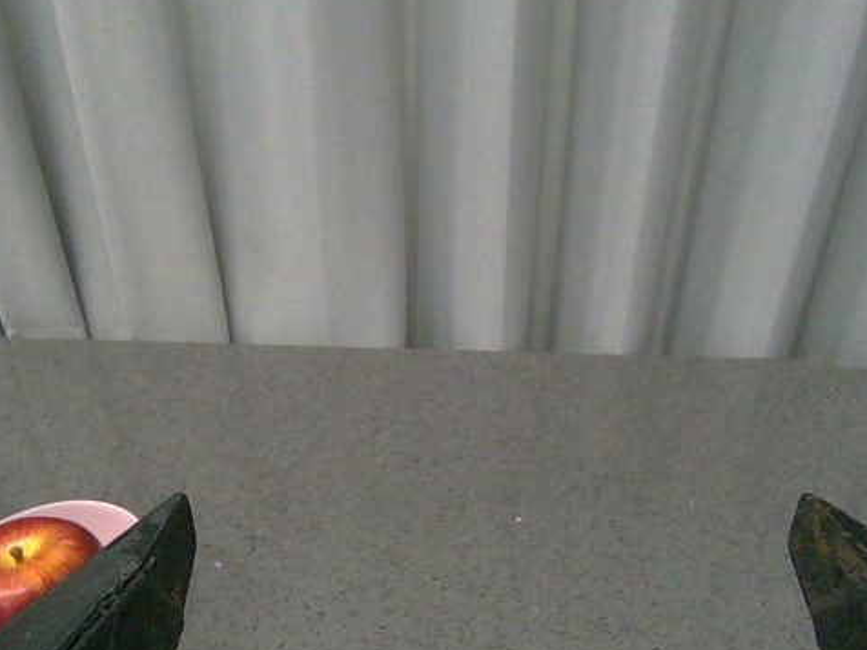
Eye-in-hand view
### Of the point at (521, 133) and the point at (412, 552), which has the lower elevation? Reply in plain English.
It's the point at (412, 552).

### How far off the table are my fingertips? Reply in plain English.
The tips are 28.9 cm up.

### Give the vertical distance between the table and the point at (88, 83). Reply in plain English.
It's 25.5 cm up.

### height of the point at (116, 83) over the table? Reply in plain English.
Its height is 25.5 cm.

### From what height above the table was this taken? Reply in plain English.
It's 35.8 cm up.

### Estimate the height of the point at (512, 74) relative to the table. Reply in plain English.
Its height is 25.9 cm.

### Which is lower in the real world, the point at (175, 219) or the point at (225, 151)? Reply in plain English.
The point at (175, 219) is lower.

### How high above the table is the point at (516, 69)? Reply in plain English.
Its height is 26.2 cm.

